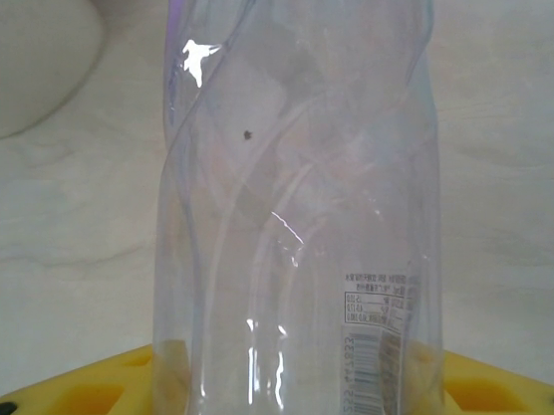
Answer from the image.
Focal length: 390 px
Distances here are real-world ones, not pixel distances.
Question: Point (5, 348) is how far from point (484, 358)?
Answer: 34.9 centimetres

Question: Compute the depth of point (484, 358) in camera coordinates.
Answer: 20.7 centimetres

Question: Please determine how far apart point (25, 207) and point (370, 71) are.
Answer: 34.9 centimetres

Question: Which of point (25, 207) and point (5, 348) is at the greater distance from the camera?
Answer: Point (25, 207)

